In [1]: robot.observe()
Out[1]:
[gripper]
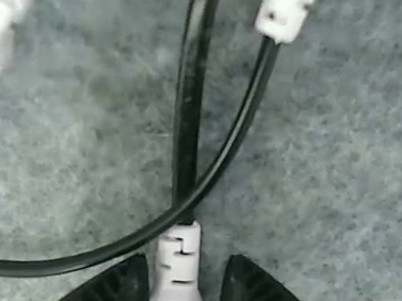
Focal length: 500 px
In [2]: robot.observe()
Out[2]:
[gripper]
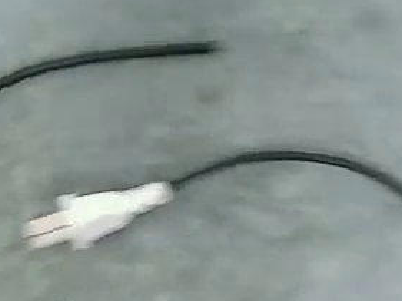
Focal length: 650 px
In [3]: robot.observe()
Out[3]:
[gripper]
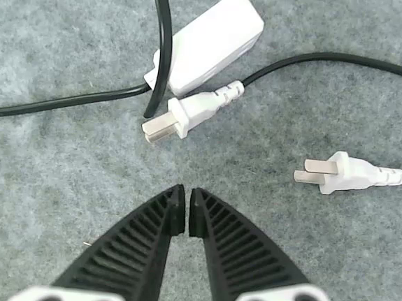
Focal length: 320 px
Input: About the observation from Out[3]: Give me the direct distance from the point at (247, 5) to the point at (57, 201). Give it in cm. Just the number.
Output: 13
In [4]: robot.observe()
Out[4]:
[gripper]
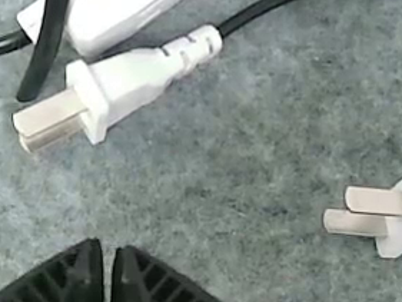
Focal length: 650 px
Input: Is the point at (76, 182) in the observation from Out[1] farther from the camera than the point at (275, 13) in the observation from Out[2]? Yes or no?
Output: No
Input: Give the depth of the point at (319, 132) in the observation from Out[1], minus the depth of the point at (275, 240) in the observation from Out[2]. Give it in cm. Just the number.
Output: -14
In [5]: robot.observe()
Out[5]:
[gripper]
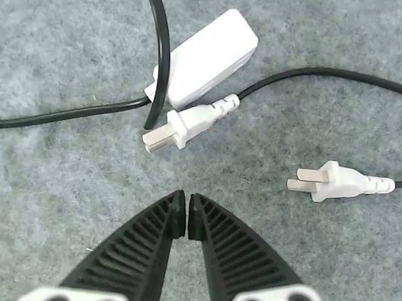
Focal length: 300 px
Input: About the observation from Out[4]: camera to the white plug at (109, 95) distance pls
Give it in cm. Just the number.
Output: 14
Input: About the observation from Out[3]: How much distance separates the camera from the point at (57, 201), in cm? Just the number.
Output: 16
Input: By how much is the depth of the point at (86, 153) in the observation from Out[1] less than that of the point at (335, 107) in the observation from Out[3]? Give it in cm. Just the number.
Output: 5
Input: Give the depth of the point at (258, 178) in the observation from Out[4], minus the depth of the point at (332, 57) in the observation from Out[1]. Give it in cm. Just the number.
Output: 6
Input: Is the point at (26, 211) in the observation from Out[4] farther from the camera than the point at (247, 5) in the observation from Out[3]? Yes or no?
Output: Yes
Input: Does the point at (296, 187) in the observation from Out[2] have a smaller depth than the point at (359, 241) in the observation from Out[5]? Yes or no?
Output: No
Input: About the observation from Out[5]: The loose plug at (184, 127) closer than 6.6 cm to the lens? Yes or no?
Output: No
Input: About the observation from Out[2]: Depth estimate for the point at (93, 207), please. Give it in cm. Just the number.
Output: 24
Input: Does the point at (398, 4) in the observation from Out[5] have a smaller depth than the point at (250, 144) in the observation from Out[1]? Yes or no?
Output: No
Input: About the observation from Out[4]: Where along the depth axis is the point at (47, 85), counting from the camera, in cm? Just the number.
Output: 16
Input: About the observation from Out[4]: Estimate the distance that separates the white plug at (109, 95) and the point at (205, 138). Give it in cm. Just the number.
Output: 3
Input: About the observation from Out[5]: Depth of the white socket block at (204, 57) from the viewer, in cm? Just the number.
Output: 13
